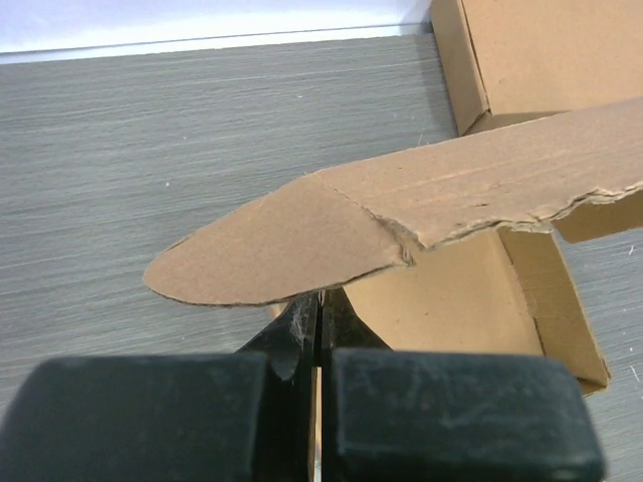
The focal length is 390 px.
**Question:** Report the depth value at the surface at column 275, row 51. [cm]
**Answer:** 44.8

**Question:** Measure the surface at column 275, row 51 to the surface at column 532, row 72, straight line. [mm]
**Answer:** 281

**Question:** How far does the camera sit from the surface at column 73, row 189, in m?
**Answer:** 0.382

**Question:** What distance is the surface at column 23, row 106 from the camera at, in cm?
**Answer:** 39.4

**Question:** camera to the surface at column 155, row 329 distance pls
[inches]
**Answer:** 14.3

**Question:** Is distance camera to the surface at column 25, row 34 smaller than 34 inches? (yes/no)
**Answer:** yes

